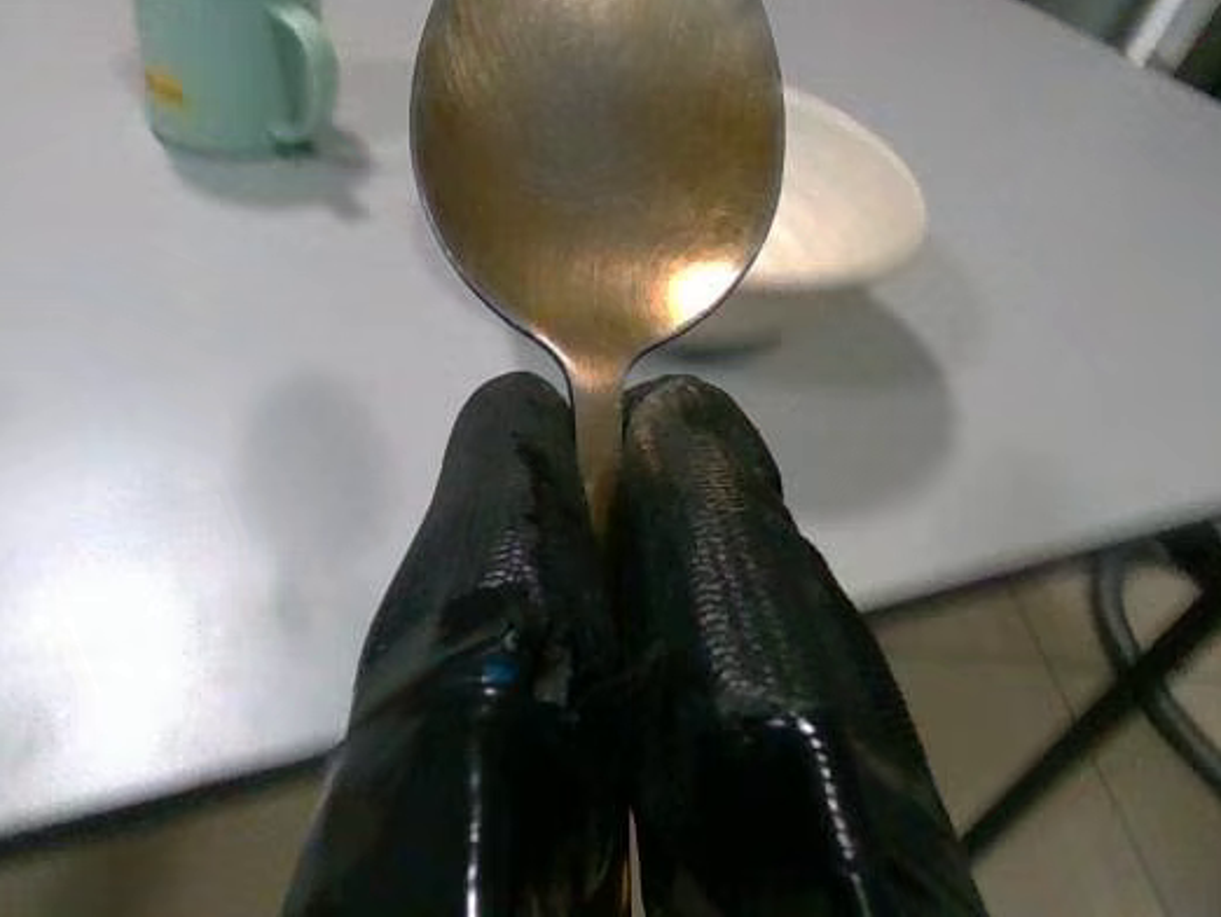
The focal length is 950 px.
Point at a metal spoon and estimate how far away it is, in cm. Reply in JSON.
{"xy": [597, 76], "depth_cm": 11.5}
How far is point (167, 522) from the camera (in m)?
0.26
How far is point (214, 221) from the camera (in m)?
0.38
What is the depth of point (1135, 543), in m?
0.31
